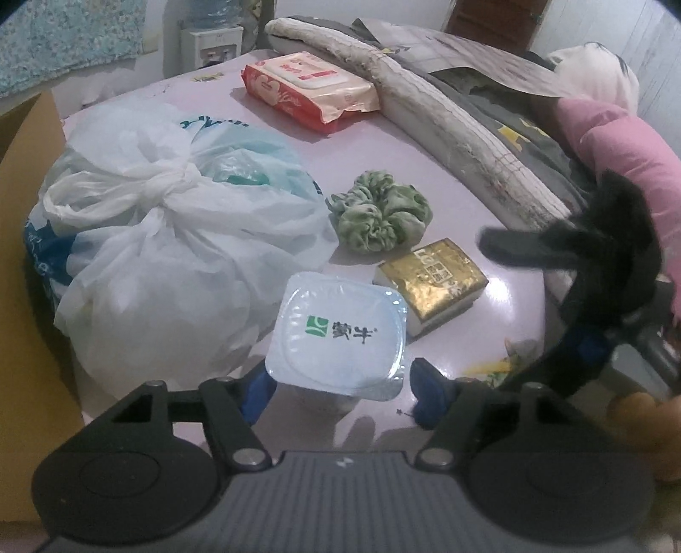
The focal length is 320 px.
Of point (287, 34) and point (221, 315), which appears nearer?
point (221, 315)

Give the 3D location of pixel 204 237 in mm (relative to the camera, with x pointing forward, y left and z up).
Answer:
(141, 67, 26)

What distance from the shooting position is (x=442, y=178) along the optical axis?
326 millimetres

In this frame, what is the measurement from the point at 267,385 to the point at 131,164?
131 millimetres

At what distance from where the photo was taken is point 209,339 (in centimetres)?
14.6

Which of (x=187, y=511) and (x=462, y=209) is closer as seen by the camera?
(x=187, y=511)

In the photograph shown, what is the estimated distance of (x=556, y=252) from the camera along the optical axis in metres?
0.082

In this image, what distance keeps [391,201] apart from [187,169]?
0.166 m

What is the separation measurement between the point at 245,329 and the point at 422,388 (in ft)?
0.319

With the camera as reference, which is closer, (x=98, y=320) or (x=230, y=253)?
(x=98, y=320)

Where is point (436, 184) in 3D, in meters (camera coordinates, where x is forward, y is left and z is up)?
(0.317, -0.099, 0.114)

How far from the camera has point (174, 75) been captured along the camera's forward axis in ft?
4.197

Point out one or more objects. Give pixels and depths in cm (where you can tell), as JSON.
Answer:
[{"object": "knotted white plastic bag", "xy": [170, 238], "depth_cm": 13.1}, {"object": "white foil-lidded yogurt cup", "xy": [336, 336]}, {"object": "lilac table", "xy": [502, 280], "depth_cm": 26.7}, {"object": "red wipes pack", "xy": [309, 89], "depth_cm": 31.9}, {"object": "gold packet", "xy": [432, 283], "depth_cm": 21.6}]

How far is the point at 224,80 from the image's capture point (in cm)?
41.2

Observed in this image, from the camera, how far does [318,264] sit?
198 millimetres

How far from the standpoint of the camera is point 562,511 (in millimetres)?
37

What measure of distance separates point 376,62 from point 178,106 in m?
0.282

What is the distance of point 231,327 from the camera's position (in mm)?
155
